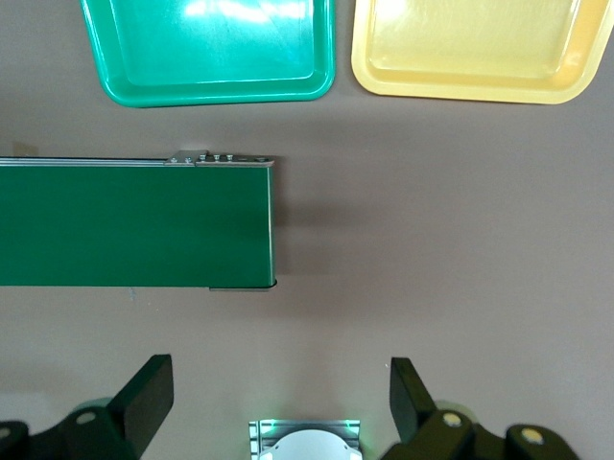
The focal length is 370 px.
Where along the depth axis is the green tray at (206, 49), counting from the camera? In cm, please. 40.4
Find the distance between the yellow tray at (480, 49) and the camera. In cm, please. 40.7
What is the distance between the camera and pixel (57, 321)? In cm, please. 55.7
